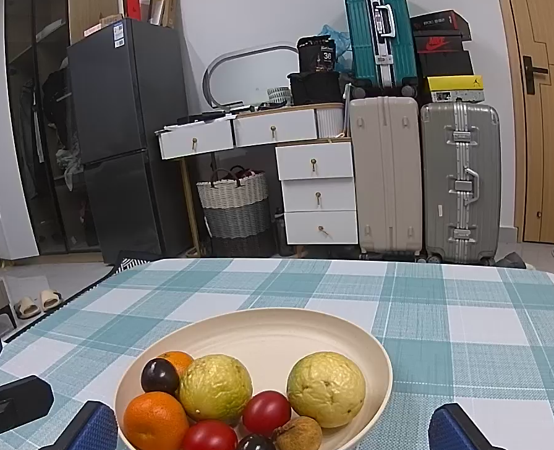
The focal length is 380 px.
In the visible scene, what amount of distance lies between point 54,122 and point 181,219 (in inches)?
52.89

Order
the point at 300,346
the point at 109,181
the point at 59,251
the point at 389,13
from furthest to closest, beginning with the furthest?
the point at 59,251 > the point at 109,181 > the point at 389,13 > the point at 300,346

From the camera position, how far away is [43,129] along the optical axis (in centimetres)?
250.7

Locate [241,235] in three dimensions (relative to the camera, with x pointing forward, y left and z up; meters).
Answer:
(2.163, 0.202, -0.057)

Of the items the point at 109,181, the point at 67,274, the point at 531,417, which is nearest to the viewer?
the point at 531,417

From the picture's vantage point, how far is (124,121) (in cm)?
208.2

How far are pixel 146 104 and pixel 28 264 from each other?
2.21 meters

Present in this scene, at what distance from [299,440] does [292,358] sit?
4.60 inches

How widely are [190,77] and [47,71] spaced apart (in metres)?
1.12

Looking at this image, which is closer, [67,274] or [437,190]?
[437,190]

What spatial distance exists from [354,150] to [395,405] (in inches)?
68.53

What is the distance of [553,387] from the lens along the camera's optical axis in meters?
0.22

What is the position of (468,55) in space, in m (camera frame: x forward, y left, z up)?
(1.759, -1.032, 0.990)

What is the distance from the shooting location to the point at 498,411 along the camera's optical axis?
21.5 centimetres

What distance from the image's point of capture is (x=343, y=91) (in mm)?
1923

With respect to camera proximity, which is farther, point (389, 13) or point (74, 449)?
point (389, 13)

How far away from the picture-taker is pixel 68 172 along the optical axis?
2581 mm

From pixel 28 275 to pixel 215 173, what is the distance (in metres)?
1.90

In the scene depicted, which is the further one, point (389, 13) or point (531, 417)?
point (389, 13)

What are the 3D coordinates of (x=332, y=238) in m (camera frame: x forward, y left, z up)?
(2.035, -0.298, -0.072)

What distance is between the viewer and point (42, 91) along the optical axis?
2.41 m

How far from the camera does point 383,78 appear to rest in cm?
181.6

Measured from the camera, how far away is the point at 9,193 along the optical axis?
277.2 cm
